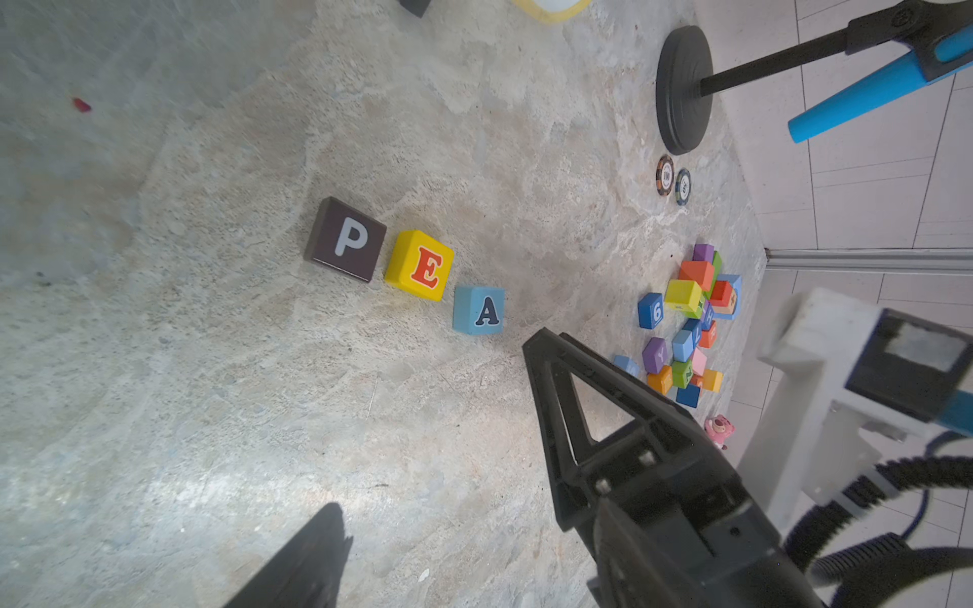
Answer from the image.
If this photo were flipped horizontally, left to right, would the plain pink block located at <697, 353> be on the right or left side of the cube located at <478, 305>?
Answer: Left.
If the gripper were lined up over the cube located at <478, 305> but meant to reach the plain pink block located at <697, 353>, which way should it shift in the image, right or left?
Answer: Right.
